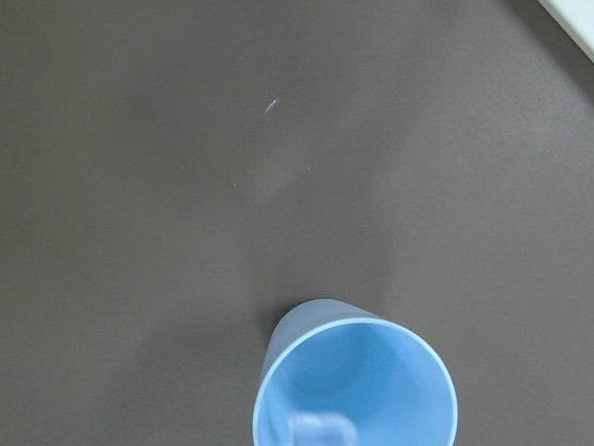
- Can you tell me which is farther away, the surface at 262,441 or the surface at 301,154?
- the surface at 301,154
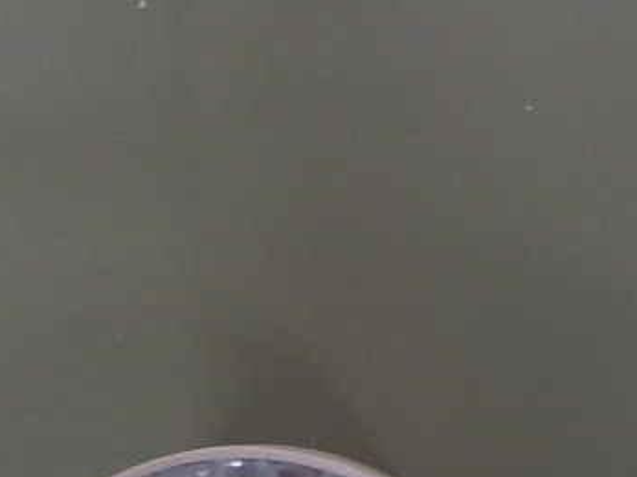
- Can you tell me which is farther away, the surface at 155,109 or the surface at 261,459?
- the surface at 155,109
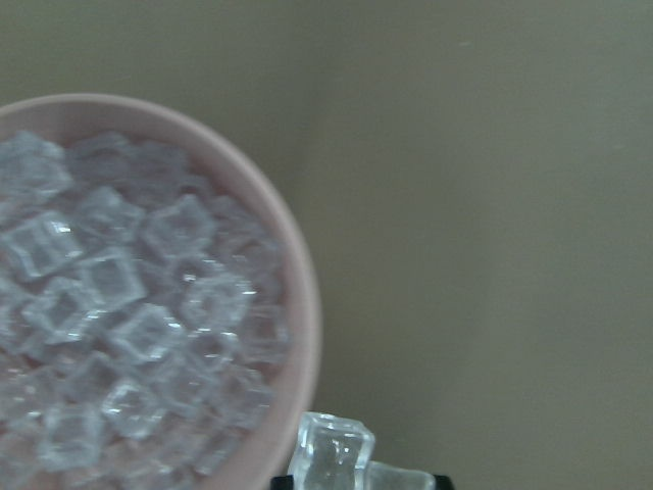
- Can you tell me which is farther away, the surface at 36,150 or the surface at 333,341?
- the surface at 333,341
